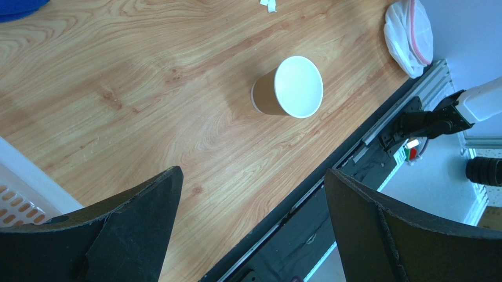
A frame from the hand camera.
Prompt: Which is closest to the gripper fingers — the cup or the white basket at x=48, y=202?
Response: The white basket — that one's closer.

